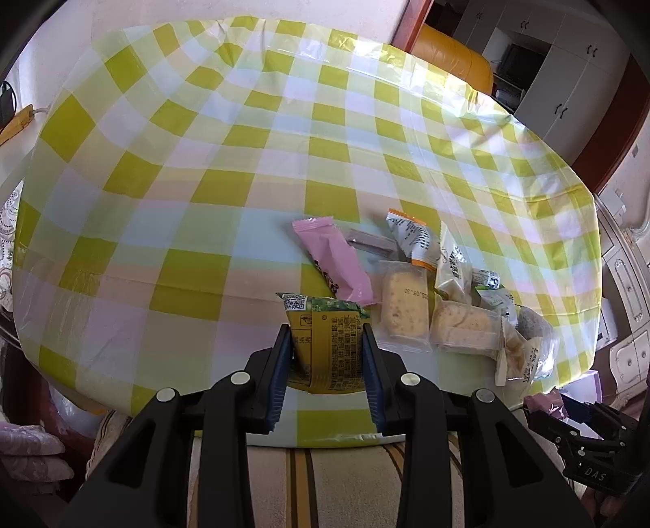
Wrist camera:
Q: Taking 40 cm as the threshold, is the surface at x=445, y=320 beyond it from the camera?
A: no
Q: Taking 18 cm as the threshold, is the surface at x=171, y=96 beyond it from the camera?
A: yes
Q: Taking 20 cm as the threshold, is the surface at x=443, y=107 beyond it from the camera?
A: yes
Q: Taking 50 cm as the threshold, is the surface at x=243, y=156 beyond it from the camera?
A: no
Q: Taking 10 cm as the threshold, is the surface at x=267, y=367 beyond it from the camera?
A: no
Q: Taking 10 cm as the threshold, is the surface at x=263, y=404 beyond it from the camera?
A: no
